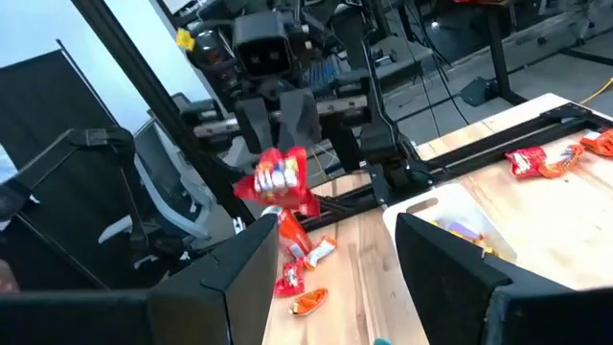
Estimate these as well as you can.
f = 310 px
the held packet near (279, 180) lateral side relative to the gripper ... Left
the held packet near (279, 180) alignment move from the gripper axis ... Left 3.6 cm; down 3.4 cm
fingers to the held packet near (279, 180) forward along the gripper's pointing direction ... 12.5 cm
